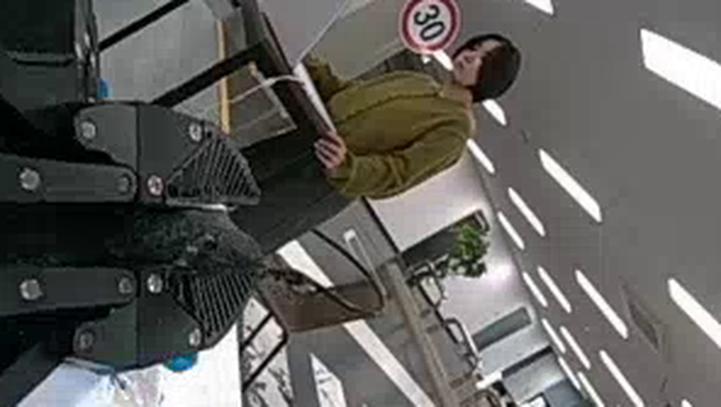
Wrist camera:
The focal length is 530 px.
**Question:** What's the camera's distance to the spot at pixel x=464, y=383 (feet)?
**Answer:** 25 feet.

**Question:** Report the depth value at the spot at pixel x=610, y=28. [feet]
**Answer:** 12 feet.

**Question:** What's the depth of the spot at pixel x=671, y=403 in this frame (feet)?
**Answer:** 20 feet.

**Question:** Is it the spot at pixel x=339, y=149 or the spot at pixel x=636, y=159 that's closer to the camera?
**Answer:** The spot at pixel x=339, y=149.

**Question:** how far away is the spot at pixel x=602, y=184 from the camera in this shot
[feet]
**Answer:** 16 feet.

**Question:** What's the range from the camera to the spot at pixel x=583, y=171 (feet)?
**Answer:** 18 feet.

